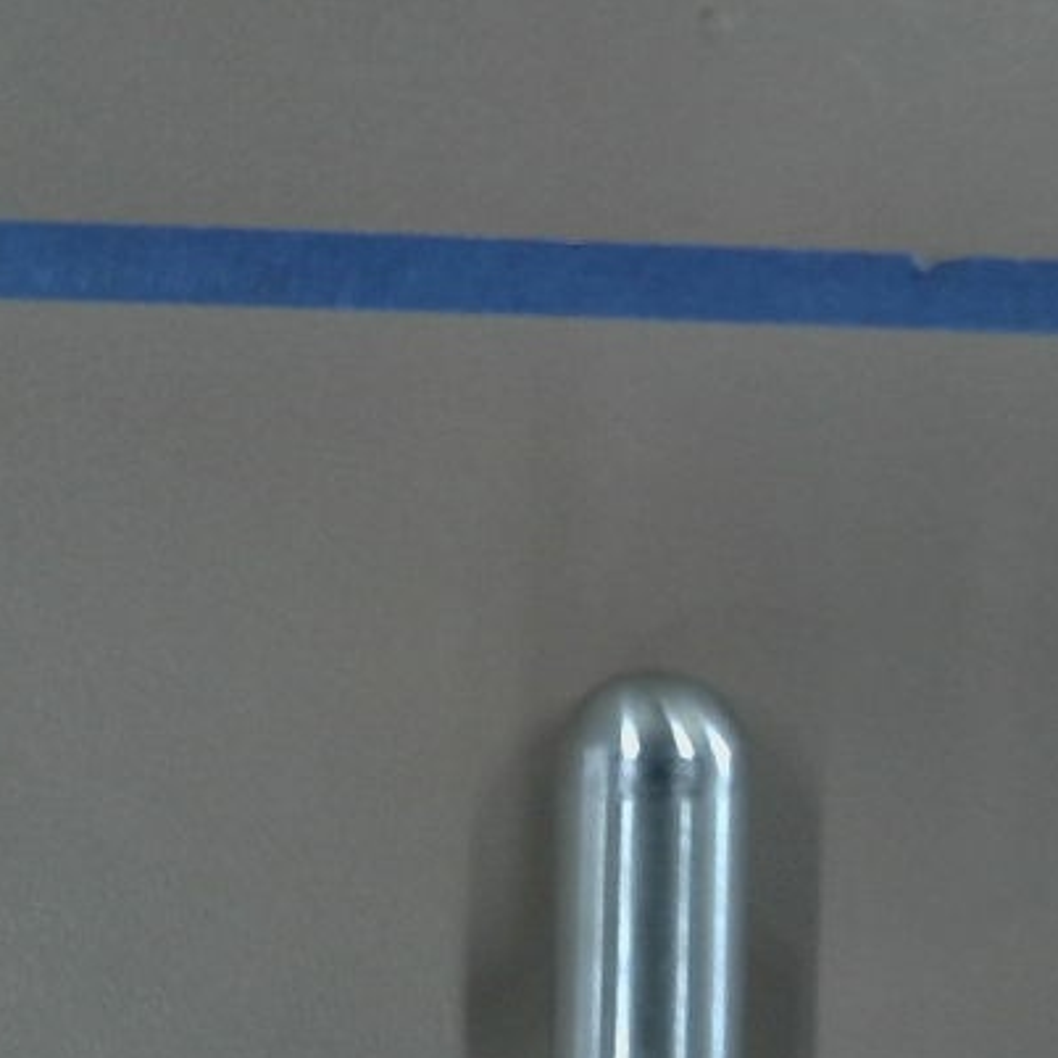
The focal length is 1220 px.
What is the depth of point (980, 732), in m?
0.166
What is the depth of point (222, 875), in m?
0.165
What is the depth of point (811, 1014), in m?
0.170
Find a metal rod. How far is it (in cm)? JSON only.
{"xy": [651, 817], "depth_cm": 15.0}
